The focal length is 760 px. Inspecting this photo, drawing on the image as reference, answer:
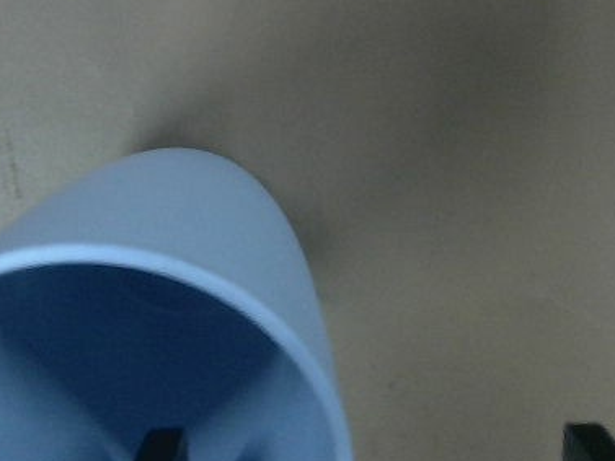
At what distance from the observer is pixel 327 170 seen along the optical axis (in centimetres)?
21.2

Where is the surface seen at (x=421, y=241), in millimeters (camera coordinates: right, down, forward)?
(33, 3, 221)

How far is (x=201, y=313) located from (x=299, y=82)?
73mm

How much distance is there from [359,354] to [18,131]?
0.386 feet

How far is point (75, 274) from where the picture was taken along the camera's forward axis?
0.679ft

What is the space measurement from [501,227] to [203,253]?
126 mm

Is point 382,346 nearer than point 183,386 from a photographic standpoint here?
No

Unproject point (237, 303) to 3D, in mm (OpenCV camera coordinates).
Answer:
(-10, 10, 109)

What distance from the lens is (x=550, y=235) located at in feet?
0.725

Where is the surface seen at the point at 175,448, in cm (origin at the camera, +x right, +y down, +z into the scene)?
(-2.4, 4.0, 14.4)

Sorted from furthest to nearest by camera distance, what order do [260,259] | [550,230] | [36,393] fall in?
1. [550,230]
2. [36,393]
3. [260,259]

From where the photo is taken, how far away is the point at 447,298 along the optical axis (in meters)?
0.227

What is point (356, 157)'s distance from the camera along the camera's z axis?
211 mm

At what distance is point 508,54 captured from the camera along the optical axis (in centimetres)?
20.2

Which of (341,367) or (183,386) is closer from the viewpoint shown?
(183,386)

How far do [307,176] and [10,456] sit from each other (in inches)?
4.03

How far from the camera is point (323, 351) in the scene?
12.5 cm

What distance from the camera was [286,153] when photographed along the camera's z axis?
0.690ft

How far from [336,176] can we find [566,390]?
0.331 ft

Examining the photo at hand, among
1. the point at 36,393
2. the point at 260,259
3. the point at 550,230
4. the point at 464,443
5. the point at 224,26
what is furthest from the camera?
the point at 464,443

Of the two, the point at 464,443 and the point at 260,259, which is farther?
the point at 464,443

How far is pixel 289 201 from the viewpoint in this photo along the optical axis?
215mm

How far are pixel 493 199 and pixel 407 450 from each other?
8.7 centimetres
